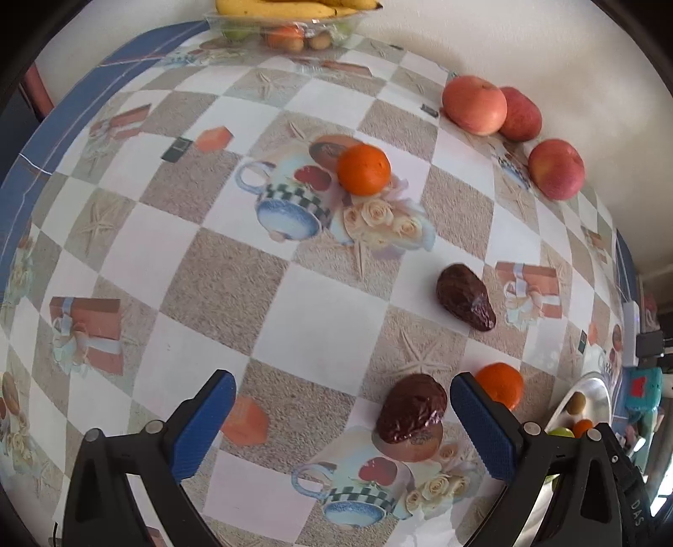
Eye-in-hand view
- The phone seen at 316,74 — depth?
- This photo doesn't show any phone.
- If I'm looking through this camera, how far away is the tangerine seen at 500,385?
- 13.4 centimeters
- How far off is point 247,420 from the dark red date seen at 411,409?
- 9.3 centimeters
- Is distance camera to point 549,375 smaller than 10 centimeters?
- No
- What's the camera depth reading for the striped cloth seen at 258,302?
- No striped cloth in view, so I can't say.
